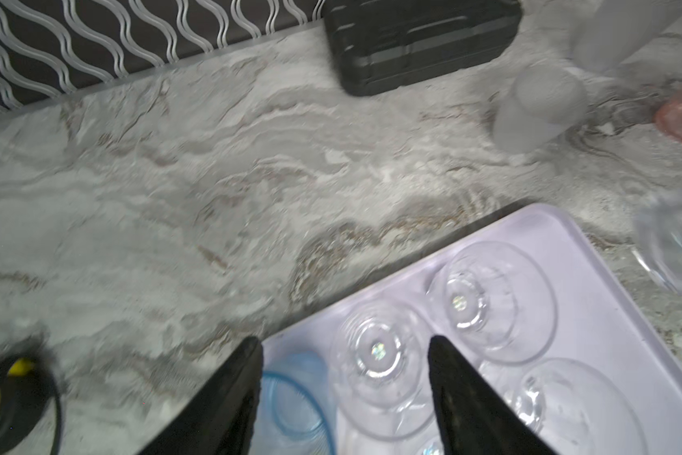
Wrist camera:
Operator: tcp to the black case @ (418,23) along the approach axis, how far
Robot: 332 millimeters
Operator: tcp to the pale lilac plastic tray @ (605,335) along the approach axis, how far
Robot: 122 millimeters
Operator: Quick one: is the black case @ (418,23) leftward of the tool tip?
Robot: no
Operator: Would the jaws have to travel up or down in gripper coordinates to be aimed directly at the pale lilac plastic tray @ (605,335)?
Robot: down
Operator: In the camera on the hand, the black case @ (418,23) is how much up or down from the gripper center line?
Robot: up: 115 millimeters
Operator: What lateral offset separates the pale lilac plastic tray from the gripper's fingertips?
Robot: right: 258 millimeters
